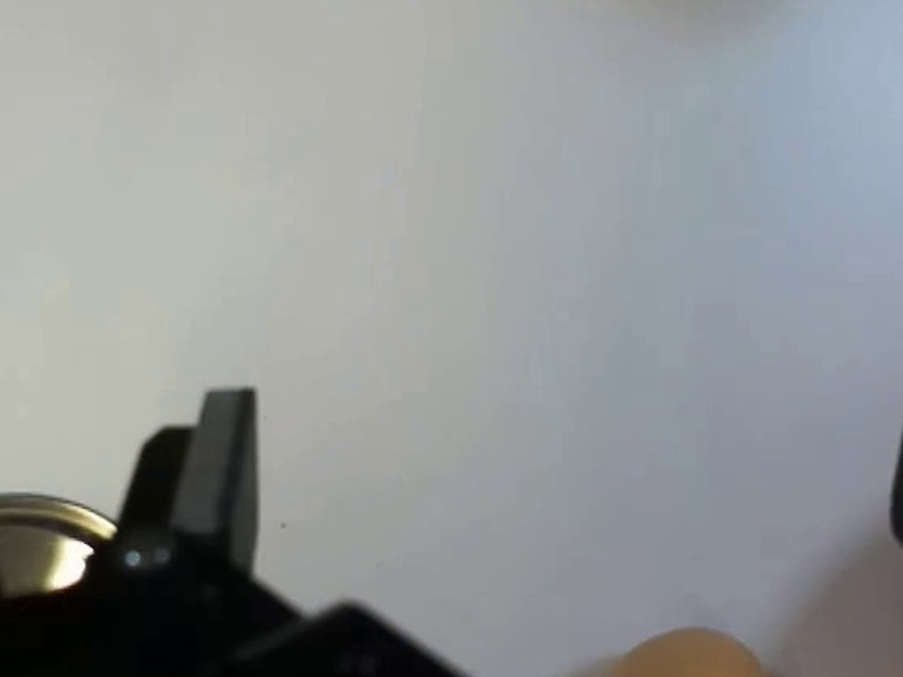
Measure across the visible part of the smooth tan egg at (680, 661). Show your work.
Physical size ≈ 3.6 cm
Edge pixels: (628, 653), (768, 675)
Size in the image = √((768 − 628)² + (675 − 653)²) = 142 px
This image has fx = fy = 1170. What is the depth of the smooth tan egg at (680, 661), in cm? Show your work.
Distance = focal length × physical size ÷ size in the image = 1170 × 3.6 ÷ 142 = 29.7 cm
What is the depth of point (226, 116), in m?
0.338
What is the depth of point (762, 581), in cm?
33.6
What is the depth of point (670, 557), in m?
0.335
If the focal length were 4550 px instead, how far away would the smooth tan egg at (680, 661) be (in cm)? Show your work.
Distance = focal length × physical size ÷ size in the image = 4550 × 3.6 ÷ 142 = 115.4 cm
